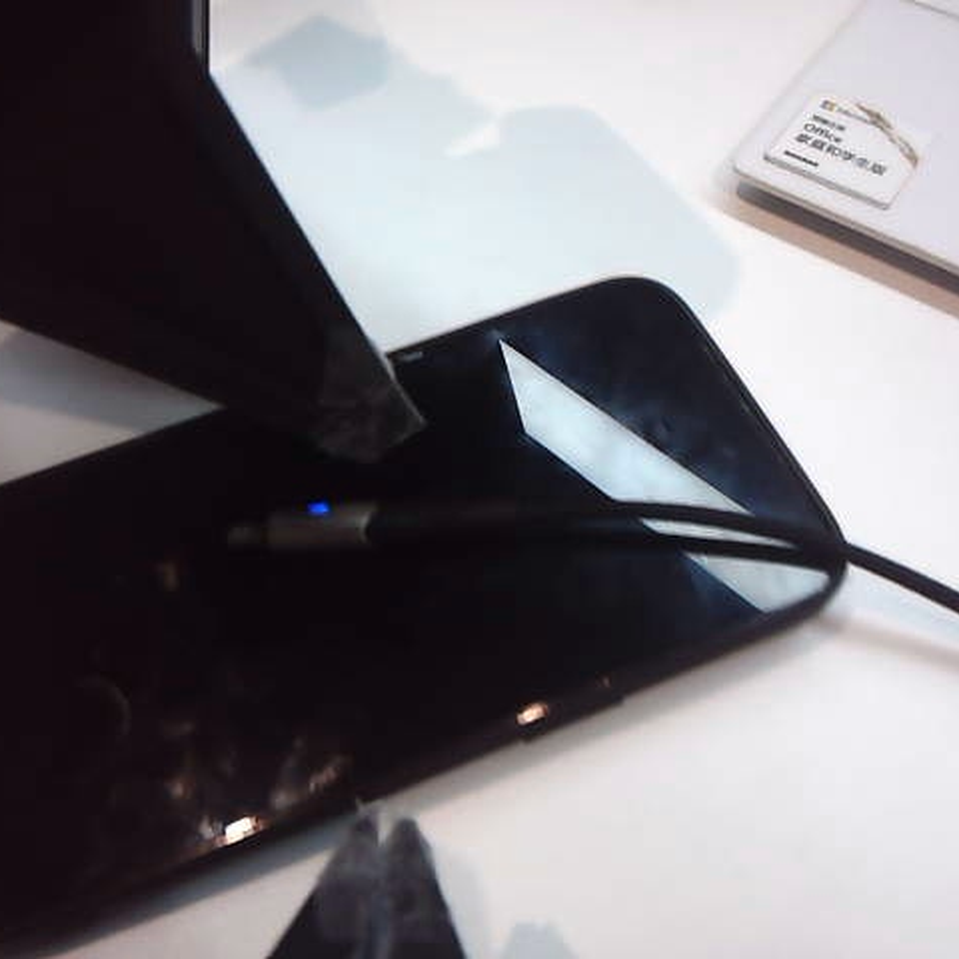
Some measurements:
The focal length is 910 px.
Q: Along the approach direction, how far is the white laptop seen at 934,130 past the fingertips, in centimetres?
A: 16.9 cm.
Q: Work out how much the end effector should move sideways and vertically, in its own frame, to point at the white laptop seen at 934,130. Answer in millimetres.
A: Right 118 mm; up 38 mm.
